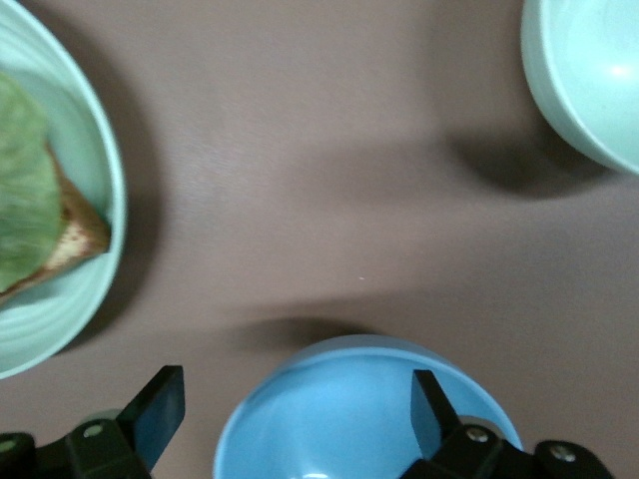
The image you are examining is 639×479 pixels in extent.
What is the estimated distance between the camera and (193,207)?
0.201 meters

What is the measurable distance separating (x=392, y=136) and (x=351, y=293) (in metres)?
0.084

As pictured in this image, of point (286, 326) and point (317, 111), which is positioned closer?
point (317, 111)

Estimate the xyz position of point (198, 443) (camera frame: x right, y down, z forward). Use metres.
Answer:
(-0.074, 0.118, 0.227)

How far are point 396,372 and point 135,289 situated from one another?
0.145 m

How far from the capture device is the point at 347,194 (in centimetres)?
19.8

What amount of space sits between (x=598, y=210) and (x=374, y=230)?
115 mm

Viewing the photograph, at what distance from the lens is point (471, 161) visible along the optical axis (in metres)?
0.194

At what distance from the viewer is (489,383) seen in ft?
0.708

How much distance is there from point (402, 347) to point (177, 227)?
0.422 ft

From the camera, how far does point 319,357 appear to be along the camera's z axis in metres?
0.156

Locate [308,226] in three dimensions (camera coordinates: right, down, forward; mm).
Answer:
(-8, -9, 202)

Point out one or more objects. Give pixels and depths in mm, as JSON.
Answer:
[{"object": "blue bowl", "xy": [363, 419], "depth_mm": 202}]

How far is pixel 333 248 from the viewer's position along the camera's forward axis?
20.4 centimetres

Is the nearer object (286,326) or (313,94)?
(313,94)

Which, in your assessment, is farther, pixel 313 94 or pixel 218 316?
pixel 218 316

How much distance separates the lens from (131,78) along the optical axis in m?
0.188

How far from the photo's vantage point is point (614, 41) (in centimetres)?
17.9
